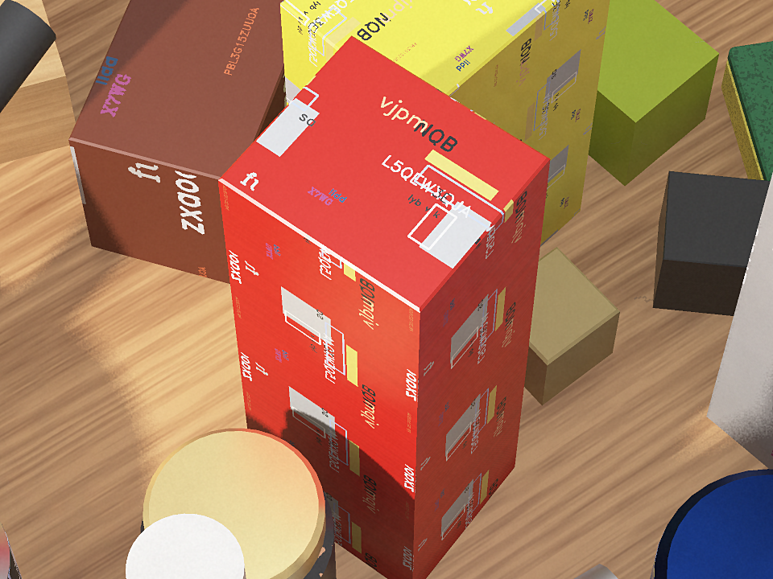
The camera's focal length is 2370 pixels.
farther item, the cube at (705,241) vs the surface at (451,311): cube at (705,241)
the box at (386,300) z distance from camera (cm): 66
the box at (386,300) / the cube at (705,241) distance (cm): 24
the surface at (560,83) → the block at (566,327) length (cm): 9
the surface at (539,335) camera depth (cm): 85
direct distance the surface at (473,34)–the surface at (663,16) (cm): 17
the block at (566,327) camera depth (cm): 86
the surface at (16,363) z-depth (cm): 89
